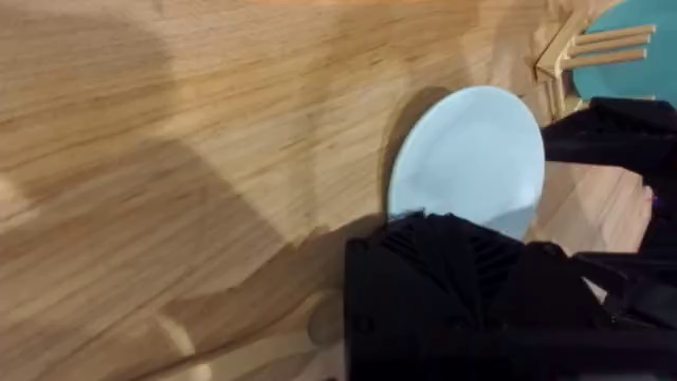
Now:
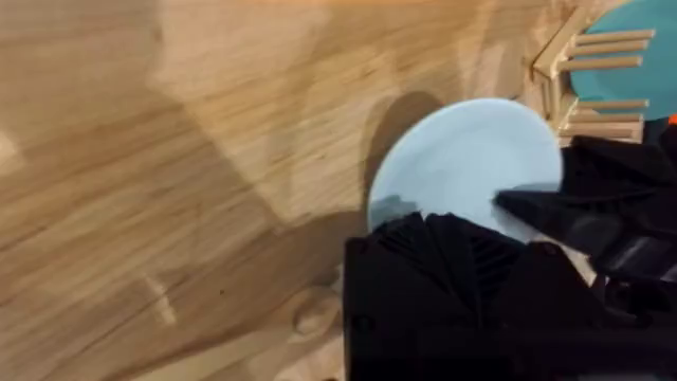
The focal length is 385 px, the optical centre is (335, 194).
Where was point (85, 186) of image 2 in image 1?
[80, 162]
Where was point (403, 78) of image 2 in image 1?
[411, 69]
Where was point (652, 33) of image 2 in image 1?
[653, 28]
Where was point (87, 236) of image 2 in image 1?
[82, 218]
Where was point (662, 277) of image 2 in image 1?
out of view
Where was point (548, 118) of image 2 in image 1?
[553, 118]
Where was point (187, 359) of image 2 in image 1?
[194, 364]
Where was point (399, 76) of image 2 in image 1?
[406, 66]
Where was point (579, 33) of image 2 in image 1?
[578, 33]
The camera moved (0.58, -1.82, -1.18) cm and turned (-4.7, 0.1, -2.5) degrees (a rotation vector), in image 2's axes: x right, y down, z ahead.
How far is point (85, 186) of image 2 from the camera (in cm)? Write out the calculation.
Match in image 1: (80, 162)
Lens distortion: small
Corrected for the turn = (80, 162) rotated by (4.7, -0.1, 2.5) degrees = (78, 119)
Shift in y = 119 − 186 = -67 px
Pixels from centre = 119 − 194 = -75 px
Depth = (focal length × move down − pixels from centre × move ahead) ÷ shift = (385 × (-1.82) − (-75) × (-1.18)) ÷ (-67) = (-700.7 − 88.5) ÷ (-67) = -789.2 ÷ (-67) = 11.8 cm
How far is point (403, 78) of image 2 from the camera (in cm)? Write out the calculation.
Match in image 1: (411, 69)
Lens distortion: small
Corrected for the turn = (411, 69) rotated by (4.7, -0.1, 2.5) degrees = (419, 37)
Shift in y = 37 − 78 = -41 px
Pixels from centre = 37 − 194 = -157 px
Depth = (focal length × move down − pixels from centre × move ahead) ÷ shift = (385 × (-1.82) − (-157) × (-1.18)) ÷ (-41) = (-700.7 − 185.26) ÷ (-41) = -885.96 ÷ (-41) = 21.6 cm
